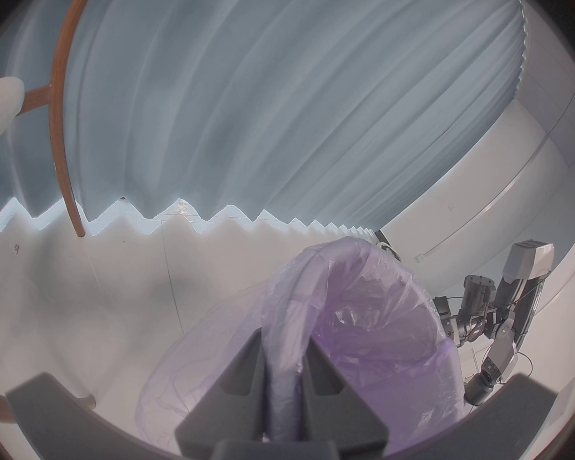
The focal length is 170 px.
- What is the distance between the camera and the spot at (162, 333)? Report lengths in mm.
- 308 millimeters
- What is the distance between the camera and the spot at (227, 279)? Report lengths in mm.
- 519 millimeters
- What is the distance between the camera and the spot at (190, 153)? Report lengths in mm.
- 420 millimeters
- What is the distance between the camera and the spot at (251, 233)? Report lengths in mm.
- 732 millimeters
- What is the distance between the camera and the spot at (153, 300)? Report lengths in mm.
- 342 millimeters
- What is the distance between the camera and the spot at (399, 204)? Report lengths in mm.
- 1530 millimeters
